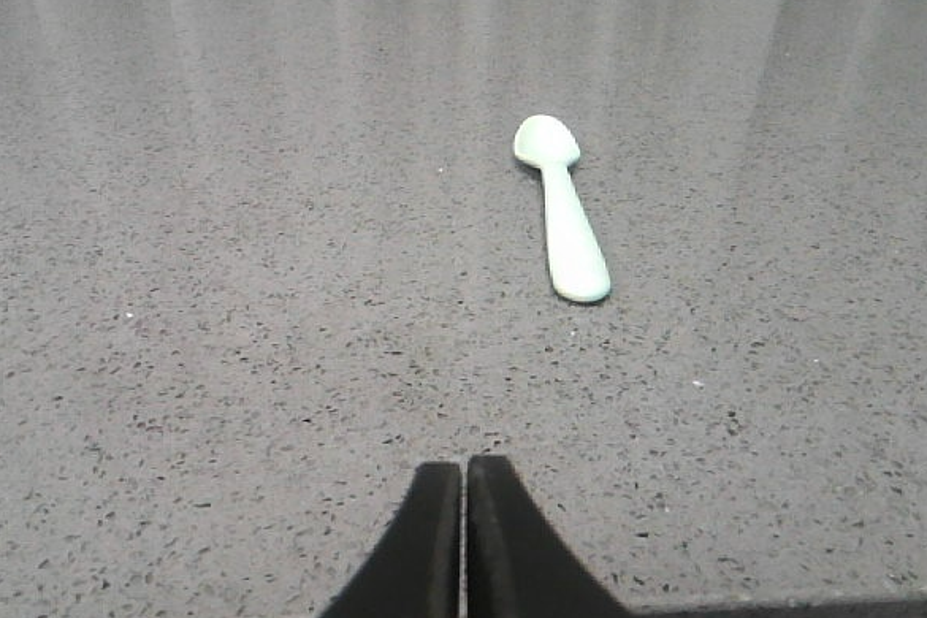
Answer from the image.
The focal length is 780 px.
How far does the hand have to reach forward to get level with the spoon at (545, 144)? Something like 292 mm.
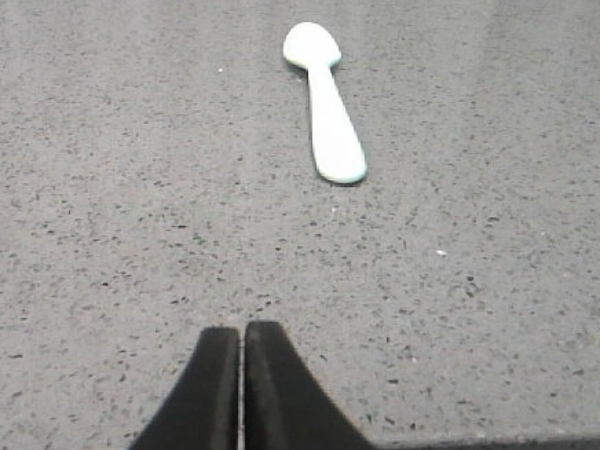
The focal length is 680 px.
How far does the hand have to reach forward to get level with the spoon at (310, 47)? Something like 294 mm.
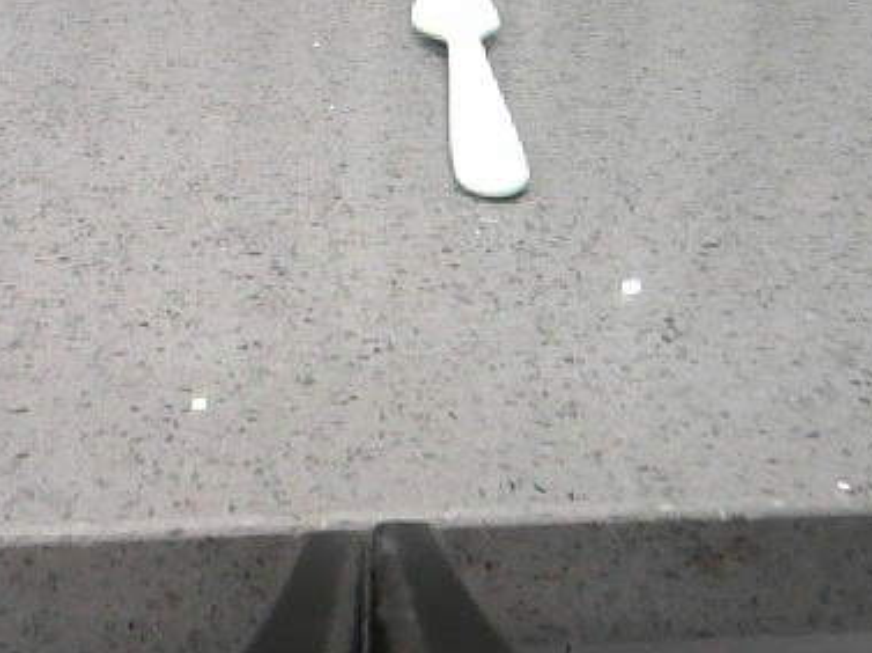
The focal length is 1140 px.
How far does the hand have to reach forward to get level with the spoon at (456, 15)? Something like 337 mm.
